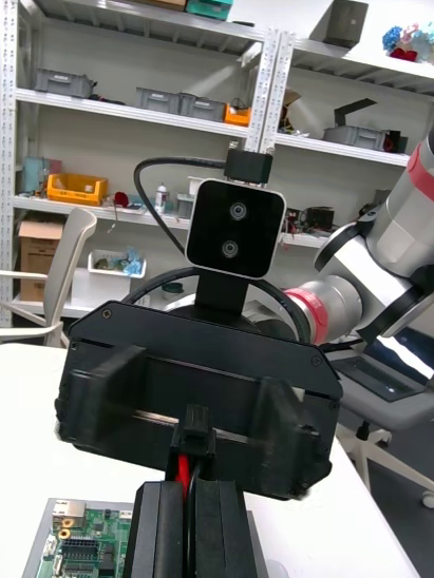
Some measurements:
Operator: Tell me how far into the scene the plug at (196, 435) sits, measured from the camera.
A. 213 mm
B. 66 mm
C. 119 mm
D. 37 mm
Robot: C.
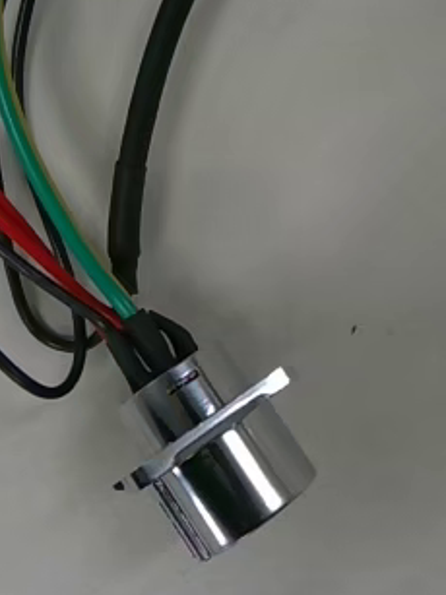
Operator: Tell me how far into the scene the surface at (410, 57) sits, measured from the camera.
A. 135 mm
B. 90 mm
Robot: A.
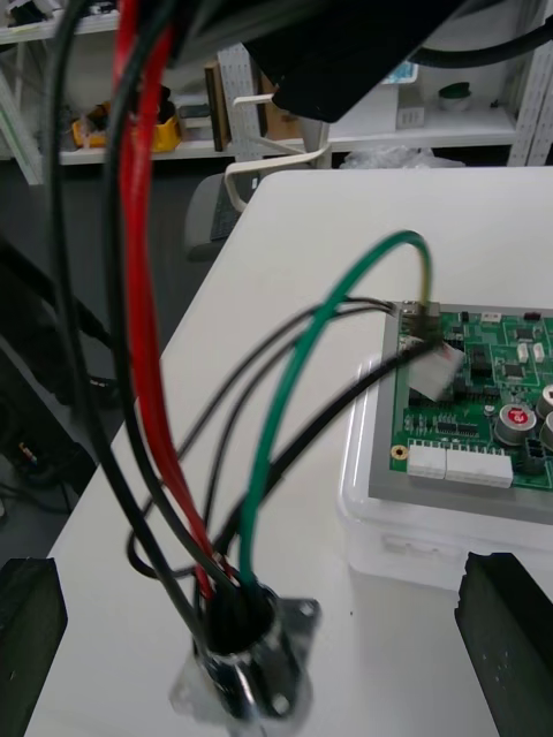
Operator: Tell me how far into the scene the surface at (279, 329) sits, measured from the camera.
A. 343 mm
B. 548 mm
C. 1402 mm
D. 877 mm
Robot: B.
